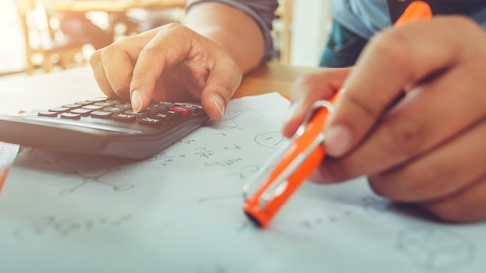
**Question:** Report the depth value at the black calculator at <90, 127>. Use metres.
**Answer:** The depth is 0.332 m.

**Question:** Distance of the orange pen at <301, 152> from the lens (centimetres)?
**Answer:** I'd say 27.0 cm.

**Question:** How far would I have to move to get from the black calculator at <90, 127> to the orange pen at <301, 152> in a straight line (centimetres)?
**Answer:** Straight line: 12.6 cm.

